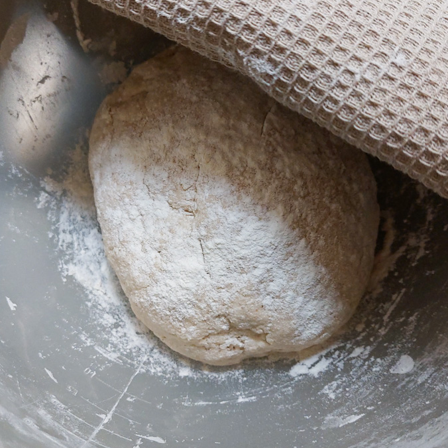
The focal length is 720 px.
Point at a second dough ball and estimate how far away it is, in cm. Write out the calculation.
Pixel: (230, 211)
Opposite edges: (124, 83), (327, 335)
Apparent span = sqrt((327 - 124)^2 + (335 - 83)^2) = 324 px
True span: about 15.6 cm
Distance = focal length * true span / apparent span = 720 * 15.6 / 324 = 34.7 cm
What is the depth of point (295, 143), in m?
0.340
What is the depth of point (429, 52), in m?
0.266
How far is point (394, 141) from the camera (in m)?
0.267
